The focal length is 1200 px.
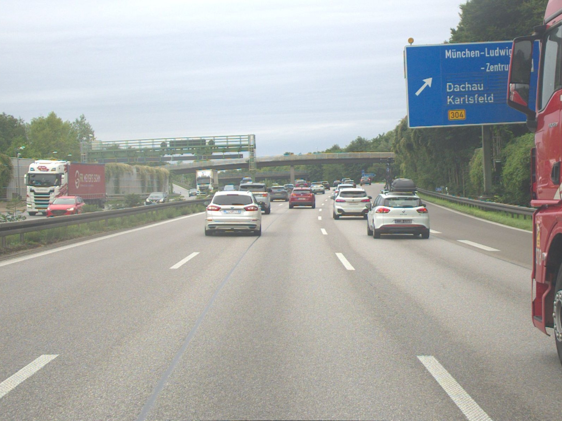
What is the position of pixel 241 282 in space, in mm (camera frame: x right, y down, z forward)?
(-649, 1186, 20024)

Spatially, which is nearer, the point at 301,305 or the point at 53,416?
the point at 53,416

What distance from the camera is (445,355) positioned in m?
11.1

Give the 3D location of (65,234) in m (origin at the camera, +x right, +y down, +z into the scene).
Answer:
(-6.04, 0.66, 33.68)

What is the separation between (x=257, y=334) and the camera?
42.2ft

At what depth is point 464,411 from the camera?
27.8 feet

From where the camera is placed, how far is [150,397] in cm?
901

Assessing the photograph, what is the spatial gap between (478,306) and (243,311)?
320 cm

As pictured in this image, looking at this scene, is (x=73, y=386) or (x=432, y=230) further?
(x=432, y=230)

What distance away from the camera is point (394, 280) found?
20.5 meters

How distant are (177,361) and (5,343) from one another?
2.16 meters

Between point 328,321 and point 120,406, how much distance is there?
5922 millimetres

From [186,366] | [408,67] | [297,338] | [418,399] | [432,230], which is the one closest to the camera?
[418,399]

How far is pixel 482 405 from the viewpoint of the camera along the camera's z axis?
28.9 ft

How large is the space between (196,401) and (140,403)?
0.40 m

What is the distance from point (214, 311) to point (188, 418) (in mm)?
7256

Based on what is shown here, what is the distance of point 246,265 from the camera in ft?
80.6

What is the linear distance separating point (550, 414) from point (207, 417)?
2381mm

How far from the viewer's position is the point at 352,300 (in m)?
16.8

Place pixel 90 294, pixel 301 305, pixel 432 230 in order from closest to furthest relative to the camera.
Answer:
pixel 301 305 → pixel 90 294 → pixel 432 230

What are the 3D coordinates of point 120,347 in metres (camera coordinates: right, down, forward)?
(-1.56, 1.32, 11.69)

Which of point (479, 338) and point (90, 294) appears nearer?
point (479, 338)

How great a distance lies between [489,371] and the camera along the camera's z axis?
1041 cm
